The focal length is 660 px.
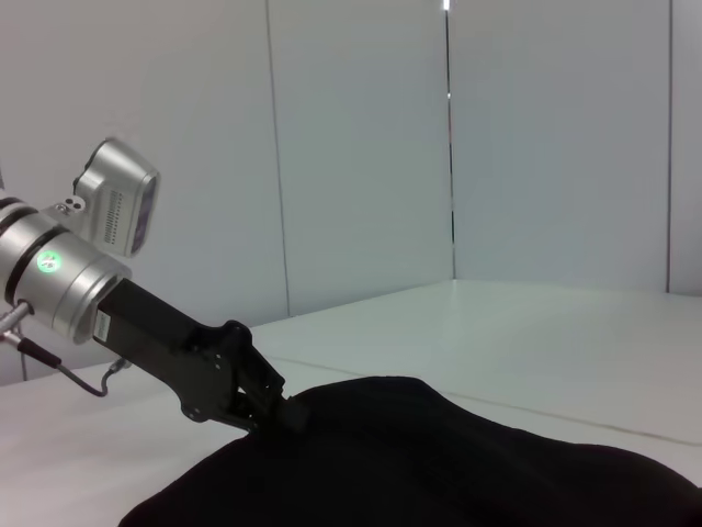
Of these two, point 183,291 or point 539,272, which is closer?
point 183,291

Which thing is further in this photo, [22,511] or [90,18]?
[90,18]

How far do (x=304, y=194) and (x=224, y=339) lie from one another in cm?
66.7

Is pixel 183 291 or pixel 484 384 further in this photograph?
pixel 183 291

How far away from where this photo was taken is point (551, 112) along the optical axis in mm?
1138

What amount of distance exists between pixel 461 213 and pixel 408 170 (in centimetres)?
14.4

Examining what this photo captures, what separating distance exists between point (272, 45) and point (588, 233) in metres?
0.597

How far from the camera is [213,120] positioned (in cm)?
97.4

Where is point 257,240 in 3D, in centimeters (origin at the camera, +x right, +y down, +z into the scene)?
(-15.7, -3.9, 103.7)

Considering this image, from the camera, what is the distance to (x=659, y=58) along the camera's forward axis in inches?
39.62

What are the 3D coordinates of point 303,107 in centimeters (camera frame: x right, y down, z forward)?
(-8.8, -25.6, 107.4)

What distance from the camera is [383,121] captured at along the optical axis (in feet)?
3.891

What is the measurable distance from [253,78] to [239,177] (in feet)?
0.496

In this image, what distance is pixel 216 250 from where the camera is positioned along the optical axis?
0.992 m

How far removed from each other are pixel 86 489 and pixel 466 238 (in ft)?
3.088

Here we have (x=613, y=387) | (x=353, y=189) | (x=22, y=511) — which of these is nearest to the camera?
(x=22, y=511)

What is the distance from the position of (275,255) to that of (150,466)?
587 millimetres

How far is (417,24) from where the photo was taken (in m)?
1.219

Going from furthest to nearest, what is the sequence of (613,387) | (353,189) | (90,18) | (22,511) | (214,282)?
(353,189)
(214,282)
(90,18)
(613,387)
(22,511)

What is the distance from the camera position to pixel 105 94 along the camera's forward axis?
2.859 ft

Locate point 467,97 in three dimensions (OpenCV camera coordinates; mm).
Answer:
(206, -316, 1250)

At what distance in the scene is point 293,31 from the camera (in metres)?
1.051

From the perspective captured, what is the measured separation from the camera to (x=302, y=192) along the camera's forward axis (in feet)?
3.564
